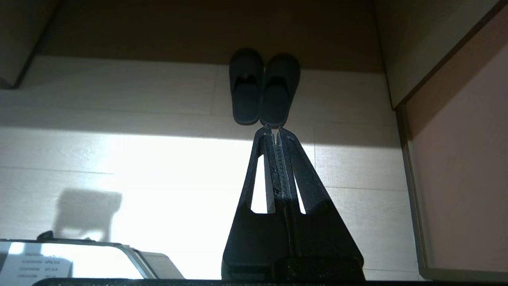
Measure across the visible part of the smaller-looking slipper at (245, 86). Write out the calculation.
Physical size ≈ 9.1 cm
Edges: (230, 86), (260, 86)
Size in the image = 260 - 230 = 30 px
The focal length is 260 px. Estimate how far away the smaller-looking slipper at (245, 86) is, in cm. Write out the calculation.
Distance = focal length × physical size / size in the image = 260 × 9.1 / 30 = 78.9 cm
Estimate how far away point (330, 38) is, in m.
0.882
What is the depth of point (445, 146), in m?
0.572
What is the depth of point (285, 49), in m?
0.861
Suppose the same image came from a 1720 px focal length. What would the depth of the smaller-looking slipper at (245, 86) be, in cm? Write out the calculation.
Distance = focal length × physical size / size in the image = 1720 × 9.1 / 30 = 521.7 cm
